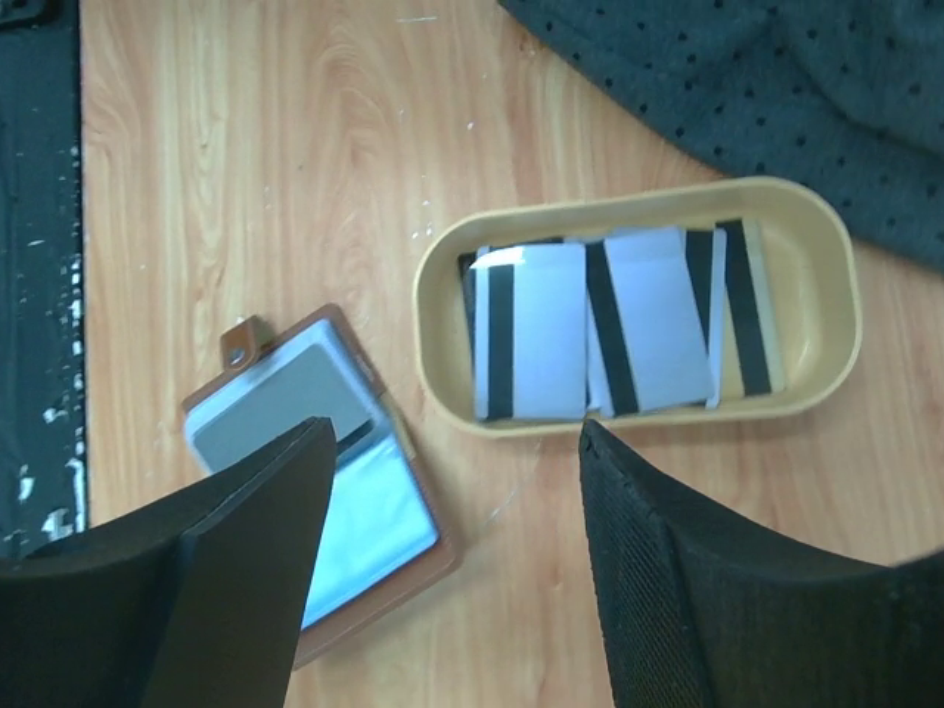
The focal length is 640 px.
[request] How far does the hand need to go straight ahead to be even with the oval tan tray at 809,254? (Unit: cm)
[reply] 14.6 centimeters.
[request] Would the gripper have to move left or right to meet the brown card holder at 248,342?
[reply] Left.
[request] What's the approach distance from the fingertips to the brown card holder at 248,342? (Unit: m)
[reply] 0.133 meters.
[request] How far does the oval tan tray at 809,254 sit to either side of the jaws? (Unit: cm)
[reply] Right by 16.3 centimeters.
